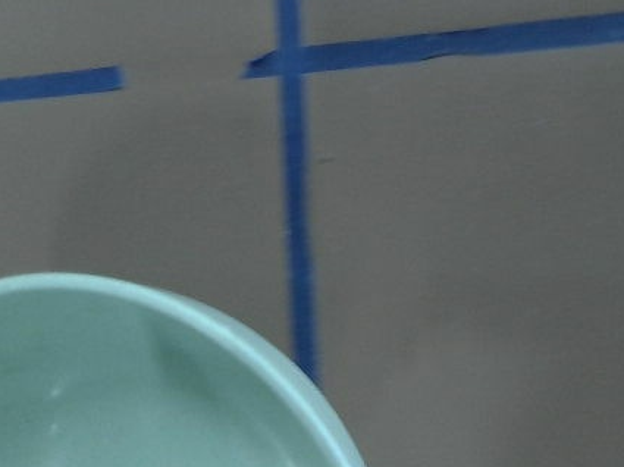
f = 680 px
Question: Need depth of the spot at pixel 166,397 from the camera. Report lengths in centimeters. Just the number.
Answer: 19.4

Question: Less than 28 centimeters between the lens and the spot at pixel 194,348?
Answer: Yes.

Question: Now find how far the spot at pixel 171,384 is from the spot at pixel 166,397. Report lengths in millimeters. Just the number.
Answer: 4

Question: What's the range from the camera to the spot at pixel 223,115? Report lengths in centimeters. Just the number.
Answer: 25.8

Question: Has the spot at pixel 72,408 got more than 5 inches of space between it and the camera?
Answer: Yes.

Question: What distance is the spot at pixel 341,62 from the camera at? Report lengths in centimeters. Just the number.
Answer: 24.4

